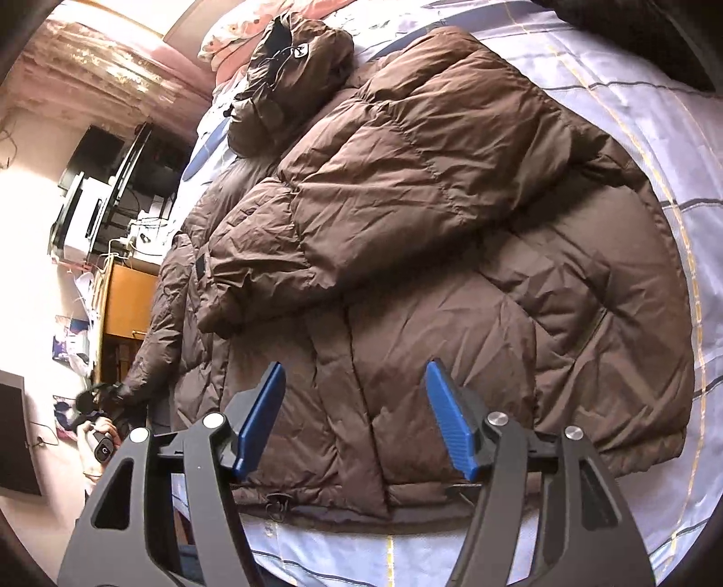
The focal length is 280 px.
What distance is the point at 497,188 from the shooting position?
0.580 ft

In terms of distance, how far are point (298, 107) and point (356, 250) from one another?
317 millimetres

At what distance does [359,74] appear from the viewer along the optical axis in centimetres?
34.8

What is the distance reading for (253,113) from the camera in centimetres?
34.5

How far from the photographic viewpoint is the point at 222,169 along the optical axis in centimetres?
55.4

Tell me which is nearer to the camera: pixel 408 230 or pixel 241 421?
pixel 241 421

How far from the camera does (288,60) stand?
12.10 inches

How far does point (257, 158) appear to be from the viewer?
15.82 inches

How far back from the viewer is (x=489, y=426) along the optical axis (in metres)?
0.069

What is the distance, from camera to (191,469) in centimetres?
5.1

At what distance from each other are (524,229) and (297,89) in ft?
1.241

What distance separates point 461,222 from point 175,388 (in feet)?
1.742

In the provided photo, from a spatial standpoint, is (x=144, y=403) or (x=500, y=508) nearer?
(x=500, y=508)

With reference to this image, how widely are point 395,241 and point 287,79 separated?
0.344 meters

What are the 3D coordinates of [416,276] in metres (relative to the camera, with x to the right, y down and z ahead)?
(0.048, -0.015, 0.229)

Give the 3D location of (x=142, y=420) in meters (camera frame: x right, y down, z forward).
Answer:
(-0.469, 0.274, 0.420)

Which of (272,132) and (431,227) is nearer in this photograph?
(431,227)
